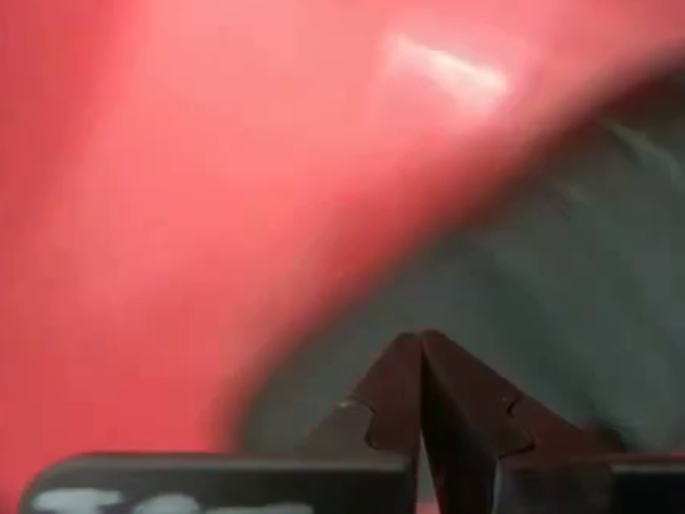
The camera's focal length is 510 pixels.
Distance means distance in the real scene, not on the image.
### how far between pixel 294,132 and pixel 475,376
14.4 cm

### is pixel 512,107 nearer to camera compared to pixel 475,376
no

### Give the depth of pixel 673,13 relative to the camera.
16.6 cm

### Please give distance of pixel 673,13 from pixel 410,228.
11.6 cm

### distance camera pixel 536,18
17.5 cm

### Does pixel 641,21 fall at a range of less than 30 cm from the camera?
yes

### Straight-line distance, pixel 512,107 to pixel 536,18?
3.1 cm

### Depth of pixel 410,228 from the viewer?
19.6 cm

